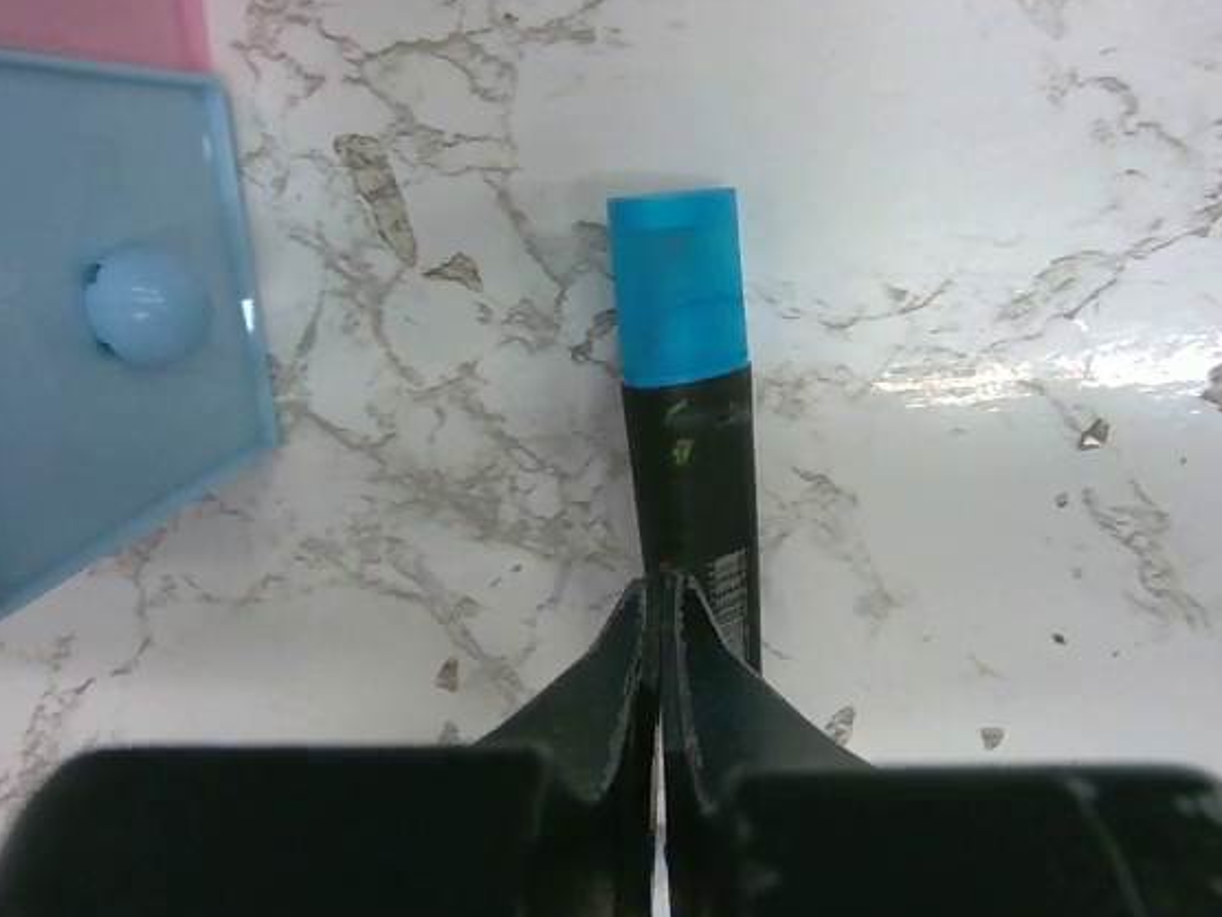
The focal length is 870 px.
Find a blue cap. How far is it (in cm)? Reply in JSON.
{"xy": [675, 258], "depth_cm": 14.6}
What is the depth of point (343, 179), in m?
0.168
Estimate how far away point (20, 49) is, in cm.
12.3
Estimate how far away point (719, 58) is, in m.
0.154
